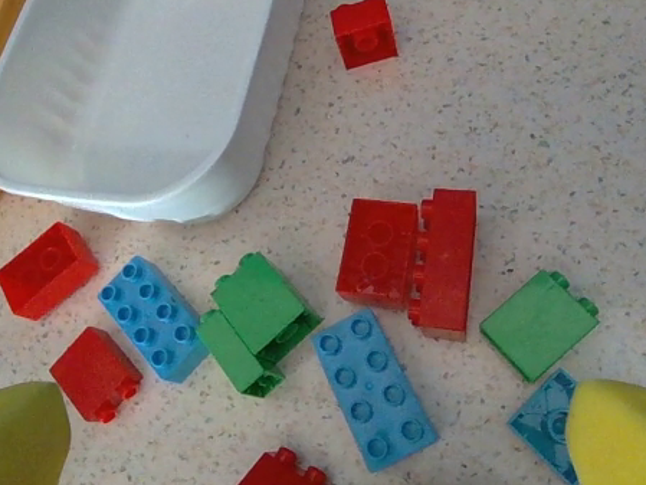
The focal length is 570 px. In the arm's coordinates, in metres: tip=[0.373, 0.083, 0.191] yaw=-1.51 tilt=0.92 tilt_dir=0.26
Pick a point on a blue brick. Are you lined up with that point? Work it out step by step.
Blue brick: pixel (389, 423)
Going straight down, the gripper lands at: (413, 441)
Offset right in the picture ≈ -0.010 m
Offset up in the picture ≈ 0.007 m
Picture right, in the arm's axes = (cos(yaw), sin(yaw)) = (cos(-1.51), sin(-1.51)) = (0.061, -0.998)
Picture up, in the arm's axes = (-sin(yaw), cos(yaw)) = (0.998, 0.061)
Move = offset right × picture right + offset up × picture up = -0.010 × (0.061, -0.998) + 0.007 × (0.998, 0.061) = (0.006, 0.010) m
New position = tip + move = (0.373, 0.083) + (0.006, 0.010) = (0.379, 0.093) m
Length of the move = √(0.006² + 0.010²) = 0.012 m
Lined up (within 0.02 m)? 0.012 < 0.02, so yes
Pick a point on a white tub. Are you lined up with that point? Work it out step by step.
White tub: pixel (127, 107)
Going straight down, the gripper lands at: (413, 441)
Offset right in the picture ≈ -0.171 m
Offset up in the picture ≈ 0.206 m
Picture right, in the arm's axes = (cos(yaw), sin(yaw)) = (cos(-1.51), sin(-1.51)) = (0.061, -0.998)
Picture up, in the arm's axes = (-sin(yaw), cos(yaw)) = (0.998, 0.061)
Move = offset right × picture right + offset up × picture up = -0.171 × (0.061, -0.998) + 0.206 × (0.998, 0.061) = (0.195, 0.183) m
New position = tip + move = (0.373, 0.083) + (0.195, 0.183) = (0.568, 0.266) m
Length of the move = √(0.195² + 0.183²) = 0.267 m
Lined up (within 0.02 m)? 0.267 ≥ 0.02, so no
